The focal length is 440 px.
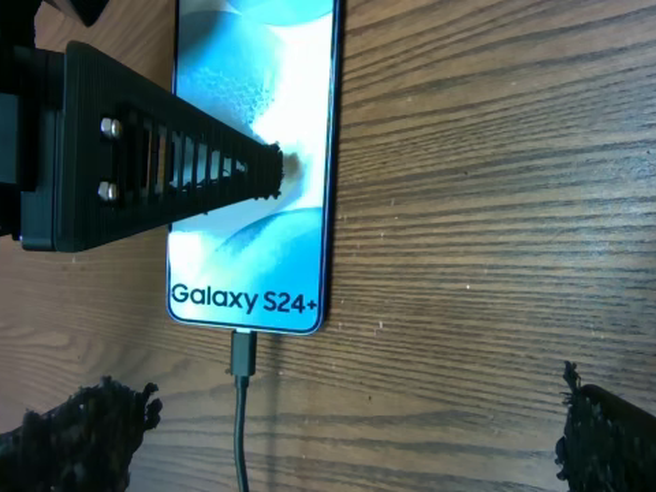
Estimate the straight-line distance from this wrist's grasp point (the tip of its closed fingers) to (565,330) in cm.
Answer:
8.5

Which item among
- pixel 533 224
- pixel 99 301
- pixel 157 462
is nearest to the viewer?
pixel 533 224

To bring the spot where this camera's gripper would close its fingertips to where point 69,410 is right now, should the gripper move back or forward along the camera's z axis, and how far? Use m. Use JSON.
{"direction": "back", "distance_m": 0.018}

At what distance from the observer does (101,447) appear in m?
0.083

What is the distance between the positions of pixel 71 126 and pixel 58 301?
336mm

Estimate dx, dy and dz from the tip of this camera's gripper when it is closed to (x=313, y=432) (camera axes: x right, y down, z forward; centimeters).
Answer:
(-1.3, 5.6, 12.1)

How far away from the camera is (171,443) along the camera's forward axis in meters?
0.301

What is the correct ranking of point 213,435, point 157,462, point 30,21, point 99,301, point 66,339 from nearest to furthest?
point 30,21
point 213,435
point 157,462
point 99,301
point 66,339

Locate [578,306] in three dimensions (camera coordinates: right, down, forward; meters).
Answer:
(0.081, 0.020, 0.137)

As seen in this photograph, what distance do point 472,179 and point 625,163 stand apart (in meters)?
0.049

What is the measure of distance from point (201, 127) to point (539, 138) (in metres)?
0.125

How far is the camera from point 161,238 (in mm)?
304

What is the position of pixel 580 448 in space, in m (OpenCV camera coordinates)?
(0.052, 0.042, 0.088)

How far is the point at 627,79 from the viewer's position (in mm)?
127

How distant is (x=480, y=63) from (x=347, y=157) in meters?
0.068

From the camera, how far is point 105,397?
8.5cm

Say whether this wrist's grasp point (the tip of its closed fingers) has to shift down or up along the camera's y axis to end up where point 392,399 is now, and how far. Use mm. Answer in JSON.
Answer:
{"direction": "down", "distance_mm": 30}

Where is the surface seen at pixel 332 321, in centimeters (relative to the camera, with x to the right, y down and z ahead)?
(0.3, 3.5, 20.6)

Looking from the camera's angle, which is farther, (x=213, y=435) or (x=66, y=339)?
(x=66, y=339)

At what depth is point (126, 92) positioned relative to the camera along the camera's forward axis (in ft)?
0.518

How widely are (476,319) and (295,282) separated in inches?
3.28

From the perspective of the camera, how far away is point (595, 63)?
5.21 inches

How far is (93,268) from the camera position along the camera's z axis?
1.233 feet

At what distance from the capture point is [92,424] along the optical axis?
80mm

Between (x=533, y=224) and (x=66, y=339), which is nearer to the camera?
(x=533, y=224)

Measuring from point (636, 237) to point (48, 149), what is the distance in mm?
189
